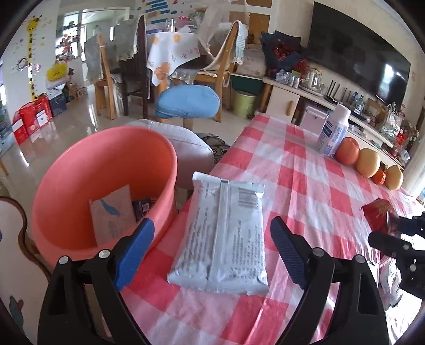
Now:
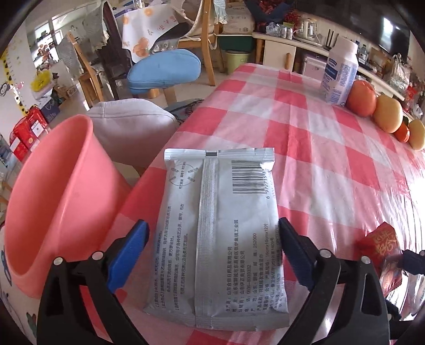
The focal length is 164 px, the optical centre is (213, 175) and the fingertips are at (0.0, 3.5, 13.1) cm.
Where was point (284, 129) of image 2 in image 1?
[290, 172]
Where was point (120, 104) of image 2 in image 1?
[169, 128]
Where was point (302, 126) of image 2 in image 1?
[301, 171]
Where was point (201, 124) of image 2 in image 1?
[237, 161]
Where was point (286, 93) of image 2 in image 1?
[292, 145]
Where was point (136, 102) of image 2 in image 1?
[184, 131]
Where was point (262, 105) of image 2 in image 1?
[276, 153]
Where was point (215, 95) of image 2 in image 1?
[243, 139]
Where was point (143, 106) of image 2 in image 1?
[190, 135]
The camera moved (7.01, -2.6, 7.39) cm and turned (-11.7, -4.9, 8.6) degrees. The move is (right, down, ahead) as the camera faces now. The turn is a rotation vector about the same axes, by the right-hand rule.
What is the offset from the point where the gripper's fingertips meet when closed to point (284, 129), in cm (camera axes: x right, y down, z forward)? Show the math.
In image 1: (290, 172)
Lens distortion: too large to triangulate
Estimated depth ≈ 18.0 cm
Right of the camera ≈ 8.6 cm
Down from the camera ≈ -5.6 cm
Offset = (right, down, depth) - fingertips = (8.6, -5.6, 18.0) - (0.0, 3.5, 13.1) = (8.6, -9.1, 4.9) cm
Between the fingers? no
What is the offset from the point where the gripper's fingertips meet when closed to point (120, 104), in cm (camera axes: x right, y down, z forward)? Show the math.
In image 1: (169, 128)
Lens distortion: too large to triangulate
Estimated depth ≈ 21.9 cm
Right of the camera ≈ -15.2 cm
Down from the camera ≈ -11.6 cm
Offset = (right, down, depth) - fingertips = (-15.2, -11.6, 21.9) - (0.0, 3.5, 13.1) = (-15.2, -15.1, 8.8) cm
Between the fingers? no
